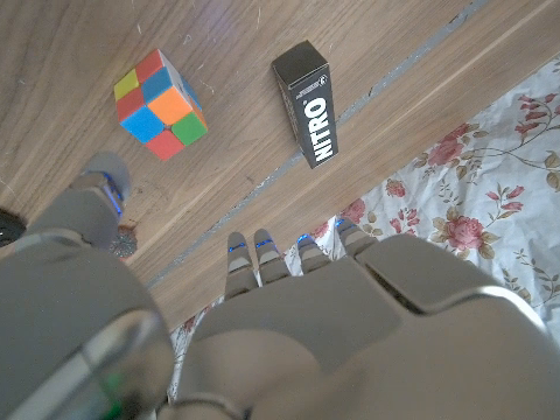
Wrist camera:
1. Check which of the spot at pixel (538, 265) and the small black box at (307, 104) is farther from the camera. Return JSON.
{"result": "spot at pixel (538, 265)"}
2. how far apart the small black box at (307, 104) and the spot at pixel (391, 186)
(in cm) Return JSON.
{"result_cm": 37.9}
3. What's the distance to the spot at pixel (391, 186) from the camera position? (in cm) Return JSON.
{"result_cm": 57.3}
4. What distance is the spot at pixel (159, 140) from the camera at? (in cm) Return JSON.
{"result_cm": 21.5}
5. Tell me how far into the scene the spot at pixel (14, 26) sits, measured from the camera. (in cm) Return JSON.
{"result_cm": 16.7}
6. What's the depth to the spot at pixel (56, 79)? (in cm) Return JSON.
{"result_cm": 19.7}
